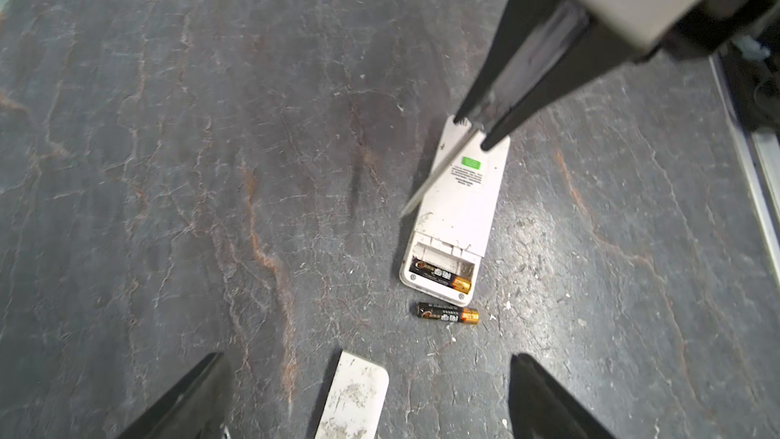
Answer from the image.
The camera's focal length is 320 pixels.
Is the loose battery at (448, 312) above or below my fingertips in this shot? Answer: above
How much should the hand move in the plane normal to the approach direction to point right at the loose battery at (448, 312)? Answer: 6.0 centimeters right, 8.6 centimeters down
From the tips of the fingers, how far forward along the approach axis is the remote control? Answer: approximately 15.1 centimeters
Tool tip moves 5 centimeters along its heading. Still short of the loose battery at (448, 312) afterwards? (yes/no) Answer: yes
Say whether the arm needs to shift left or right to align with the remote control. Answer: right
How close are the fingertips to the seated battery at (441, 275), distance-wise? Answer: approximately 15.1 centimeters
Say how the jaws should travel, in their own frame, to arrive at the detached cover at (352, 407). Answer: 0.8 centimeters left, 12.2 centimeters down, 6.5 centimeters forward
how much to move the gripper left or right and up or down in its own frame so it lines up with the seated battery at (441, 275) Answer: 5.7 centimeters right, 6.9 centimeters down
